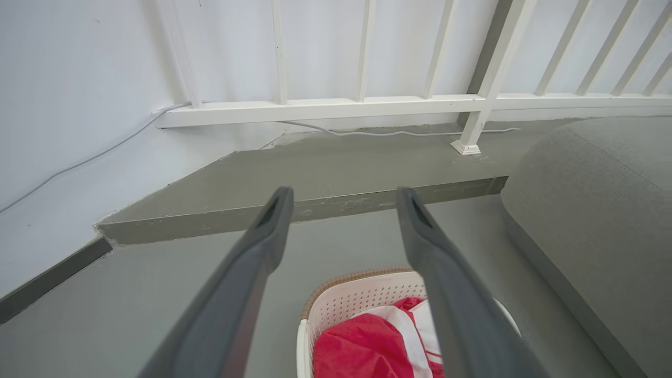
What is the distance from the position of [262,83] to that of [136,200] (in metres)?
0.458

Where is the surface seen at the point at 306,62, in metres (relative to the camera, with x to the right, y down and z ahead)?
(-0.089, -0.375, 0.809)

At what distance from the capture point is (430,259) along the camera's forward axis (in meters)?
0.074

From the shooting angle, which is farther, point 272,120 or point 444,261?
point 272,120

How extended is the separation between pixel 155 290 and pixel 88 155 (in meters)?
0.297

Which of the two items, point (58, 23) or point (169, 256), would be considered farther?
point (169, 256)

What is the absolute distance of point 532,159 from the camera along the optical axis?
0.534 metres

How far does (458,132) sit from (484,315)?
0.994m

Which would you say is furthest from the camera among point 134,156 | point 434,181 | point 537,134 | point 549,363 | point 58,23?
point 537,134

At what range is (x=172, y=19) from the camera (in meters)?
0.470

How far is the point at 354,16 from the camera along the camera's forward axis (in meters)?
0.759

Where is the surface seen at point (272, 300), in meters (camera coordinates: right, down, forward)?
(-0.127, 0.241, 0.516)

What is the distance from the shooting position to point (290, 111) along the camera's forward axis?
24.41 inches

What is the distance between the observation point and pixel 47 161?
0.425m

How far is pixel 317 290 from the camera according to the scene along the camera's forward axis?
0.385 meters

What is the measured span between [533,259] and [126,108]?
91.8cm

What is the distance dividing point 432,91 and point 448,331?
2.353 feet

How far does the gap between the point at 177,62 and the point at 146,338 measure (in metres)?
0.534

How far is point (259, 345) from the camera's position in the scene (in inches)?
17.85

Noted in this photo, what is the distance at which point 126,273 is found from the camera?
541 mm

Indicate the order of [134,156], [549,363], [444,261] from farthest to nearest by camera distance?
[134,156], [549,363], [444,261]

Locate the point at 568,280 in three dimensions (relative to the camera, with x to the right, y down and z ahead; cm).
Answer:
(43.2, 18.4, 45.6)
